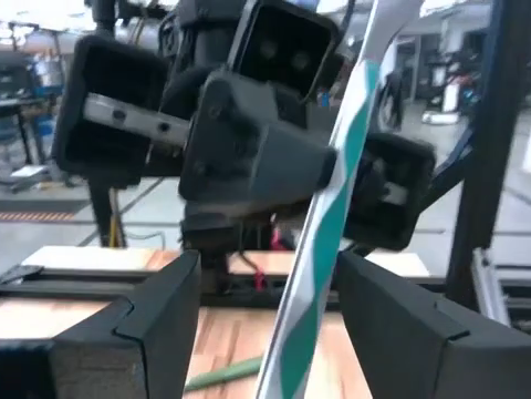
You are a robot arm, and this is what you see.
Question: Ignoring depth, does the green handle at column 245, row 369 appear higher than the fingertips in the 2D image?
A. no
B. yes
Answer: A.

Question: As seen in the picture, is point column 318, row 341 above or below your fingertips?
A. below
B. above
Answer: A.

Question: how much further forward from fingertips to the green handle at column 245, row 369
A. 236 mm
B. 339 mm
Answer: A.

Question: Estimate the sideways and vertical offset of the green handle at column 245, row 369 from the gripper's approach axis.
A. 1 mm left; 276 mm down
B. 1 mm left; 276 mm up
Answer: A.

